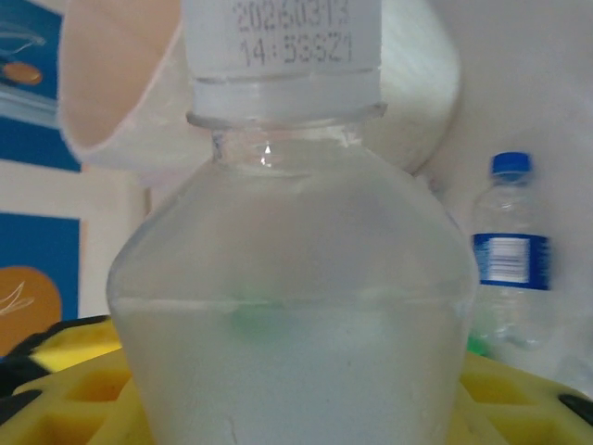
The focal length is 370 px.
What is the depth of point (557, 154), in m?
0.31
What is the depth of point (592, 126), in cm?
29.1
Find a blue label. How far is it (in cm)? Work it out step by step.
Location: (513, 260)
Endpoints: (510, 286), (512, 234)
Span in pixels = √((512 − 510)² + (286 − 234)²) = 52 px
True span ≈ 4.0 cm
Depth = focal length × true span / span in pixels = 370 × 4.0 / 52 = 28.5 cm
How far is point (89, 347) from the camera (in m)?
0.18
